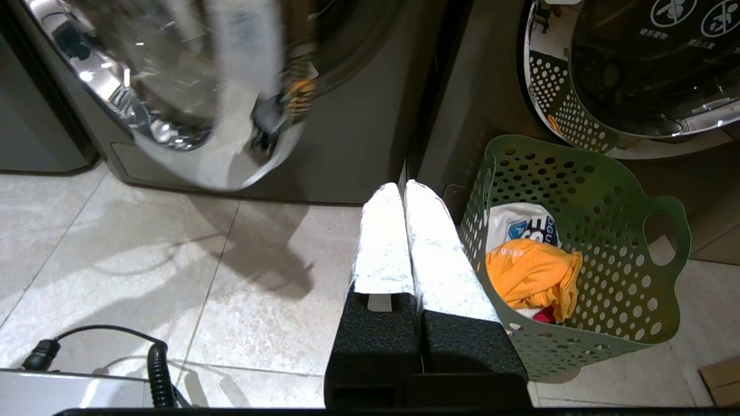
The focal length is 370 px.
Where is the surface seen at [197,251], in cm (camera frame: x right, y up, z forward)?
(-37.7, -9.7, 81.5)

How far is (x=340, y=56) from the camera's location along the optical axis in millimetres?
651

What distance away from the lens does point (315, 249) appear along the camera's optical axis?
33.70 inches

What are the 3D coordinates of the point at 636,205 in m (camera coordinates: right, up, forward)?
(0.475, 0.001, 0.665)

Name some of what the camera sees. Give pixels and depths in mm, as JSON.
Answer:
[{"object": "green basket", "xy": [631, 288], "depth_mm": 632}]

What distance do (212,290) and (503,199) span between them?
0.65 meters

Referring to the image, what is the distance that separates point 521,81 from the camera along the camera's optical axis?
2.028 ft

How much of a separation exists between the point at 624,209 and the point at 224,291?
2.602 ft

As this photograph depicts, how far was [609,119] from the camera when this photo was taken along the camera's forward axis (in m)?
0.66

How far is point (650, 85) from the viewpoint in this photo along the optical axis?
62.6cm

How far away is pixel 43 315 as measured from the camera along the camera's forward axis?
2.274 feet

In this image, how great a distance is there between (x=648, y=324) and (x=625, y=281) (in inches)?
3.86

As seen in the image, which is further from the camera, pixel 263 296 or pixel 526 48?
pixel 263 296

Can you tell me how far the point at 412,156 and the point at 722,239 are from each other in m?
0.80

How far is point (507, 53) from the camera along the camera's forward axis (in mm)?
591

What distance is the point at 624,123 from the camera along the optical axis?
0.67m

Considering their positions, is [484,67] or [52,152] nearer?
[484,67]
